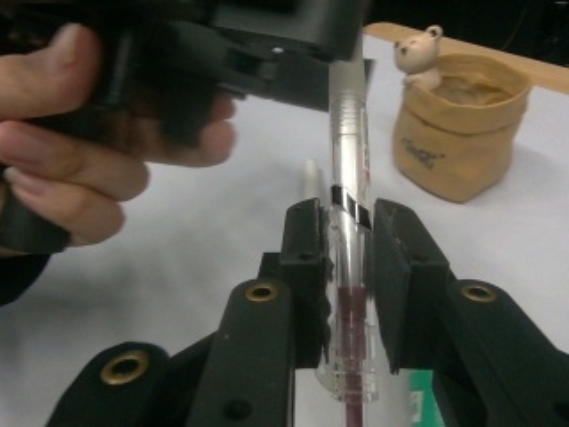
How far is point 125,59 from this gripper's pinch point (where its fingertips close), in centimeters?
9.1

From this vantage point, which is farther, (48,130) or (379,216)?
(48,130)

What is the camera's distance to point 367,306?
84mm

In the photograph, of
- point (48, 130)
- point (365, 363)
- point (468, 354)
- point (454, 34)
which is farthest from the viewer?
point (454, 34)

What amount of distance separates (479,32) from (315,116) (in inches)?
47.80

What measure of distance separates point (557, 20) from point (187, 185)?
5.616 ft

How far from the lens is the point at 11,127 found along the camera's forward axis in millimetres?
131

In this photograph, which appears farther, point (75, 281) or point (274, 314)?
point (75, 281)

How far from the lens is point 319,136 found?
35.2cm

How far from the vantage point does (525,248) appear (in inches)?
9.02

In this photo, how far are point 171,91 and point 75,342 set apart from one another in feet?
0.532

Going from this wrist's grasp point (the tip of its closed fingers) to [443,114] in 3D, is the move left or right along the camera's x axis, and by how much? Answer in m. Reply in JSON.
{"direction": "right", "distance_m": 0.080}

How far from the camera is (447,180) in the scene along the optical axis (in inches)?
9.99

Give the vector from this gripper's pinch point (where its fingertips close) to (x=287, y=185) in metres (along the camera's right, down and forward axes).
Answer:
(-0.013, -0.028, 0.197)

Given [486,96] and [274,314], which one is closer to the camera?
[274,314]

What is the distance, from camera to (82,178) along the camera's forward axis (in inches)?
5.84

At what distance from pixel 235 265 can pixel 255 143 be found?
143 mm

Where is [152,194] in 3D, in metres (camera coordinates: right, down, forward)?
(-0.108, -0.015, 0.325)

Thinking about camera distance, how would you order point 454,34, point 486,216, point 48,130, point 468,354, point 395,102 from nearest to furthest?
point 468,354 → point 48,130 → point 486,216 → point 395,102 → point 454,34

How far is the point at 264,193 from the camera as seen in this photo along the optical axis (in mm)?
305

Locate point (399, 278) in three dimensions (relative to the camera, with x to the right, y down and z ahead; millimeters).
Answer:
(22, 13, 73)

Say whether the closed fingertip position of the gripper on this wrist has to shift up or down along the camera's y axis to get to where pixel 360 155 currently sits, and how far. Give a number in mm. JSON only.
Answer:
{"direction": "up", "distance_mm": 20}

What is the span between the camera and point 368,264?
88 mm

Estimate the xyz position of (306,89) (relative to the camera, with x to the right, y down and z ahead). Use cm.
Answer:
(0.9, -5.2, 16.1)

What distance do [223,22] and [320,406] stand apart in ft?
0.550

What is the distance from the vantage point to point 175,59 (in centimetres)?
15.9

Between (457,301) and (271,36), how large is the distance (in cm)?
8.0
